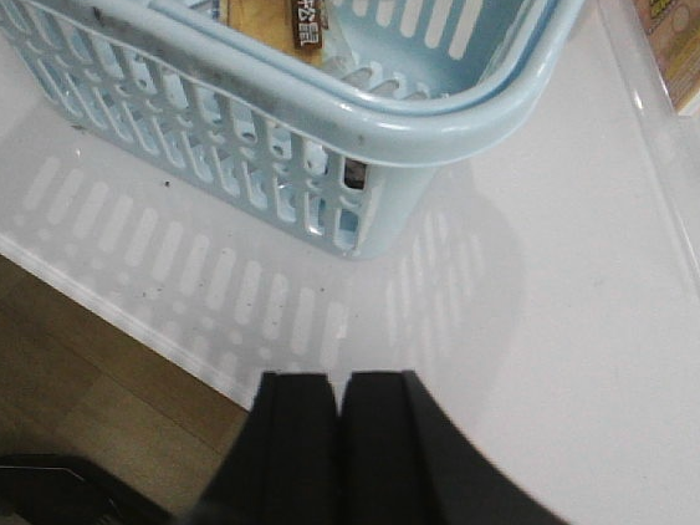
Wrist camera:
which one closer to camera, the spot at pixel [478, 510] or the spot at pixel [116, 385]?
the spot at pixel [478, 510]
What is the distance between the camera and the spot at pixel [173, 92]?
~30.2 centimetres
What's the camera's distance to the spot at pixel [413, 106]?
~21.4 centimetres
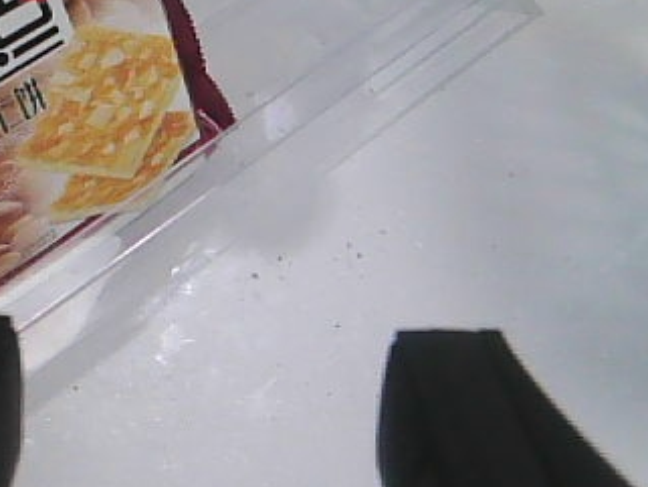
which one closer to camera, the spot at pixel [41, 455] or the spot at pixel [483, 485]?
the spot at pixel [483, 485]
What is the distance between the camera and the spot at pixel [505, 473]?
~9.1 centimetres
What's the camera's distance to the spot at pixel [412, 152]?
~41.1 centimetres
